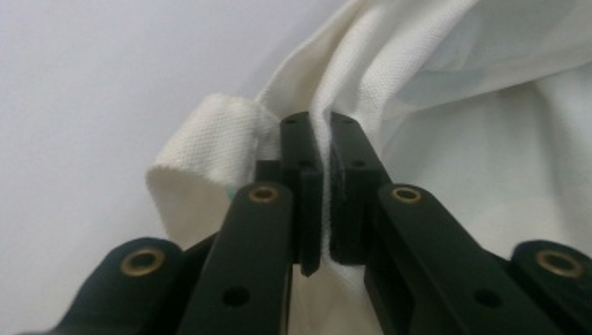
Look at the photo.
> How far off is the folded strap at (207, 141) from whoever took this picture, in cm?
11.7 cm.
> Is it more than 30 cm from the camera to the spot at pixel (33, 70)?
No.
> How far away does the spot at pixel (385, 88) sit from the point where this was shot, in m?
0.126 m.
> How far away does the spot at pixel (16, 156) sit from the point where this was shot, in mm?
196 mm.
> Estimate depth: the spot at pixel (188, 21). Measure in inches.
9.3 in.
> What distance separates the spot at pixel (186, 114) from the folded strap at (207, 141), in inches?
3.8 in.
